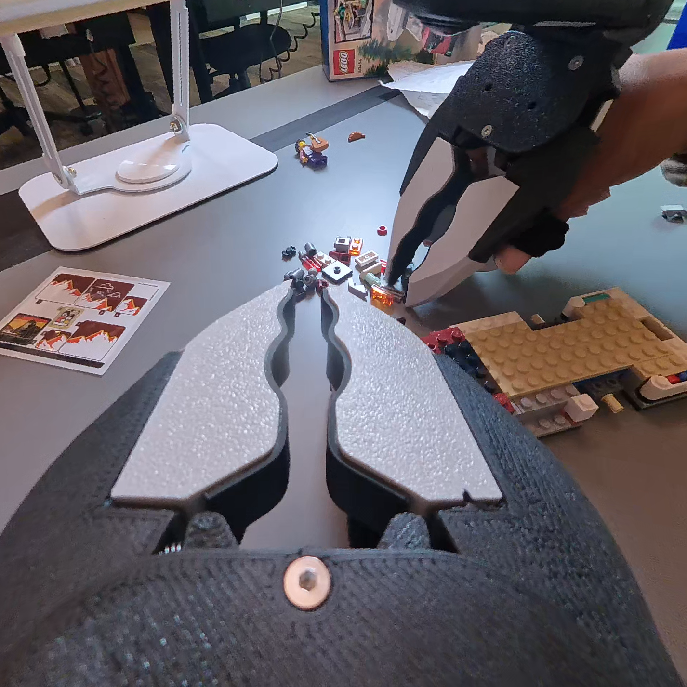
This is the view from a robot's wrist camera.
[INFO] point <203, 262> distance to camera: 28.5 cm
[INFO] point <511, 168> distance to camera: 19.4 cm
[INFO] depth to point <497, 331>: 21.8 cm
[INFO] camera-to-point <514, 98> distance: 18.8 cm
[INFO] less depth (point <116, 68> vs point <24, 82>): point <24, 82>
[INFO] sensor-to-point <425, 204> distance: 23.5 cm
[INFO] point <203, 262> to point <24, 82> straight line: 18.2 cm
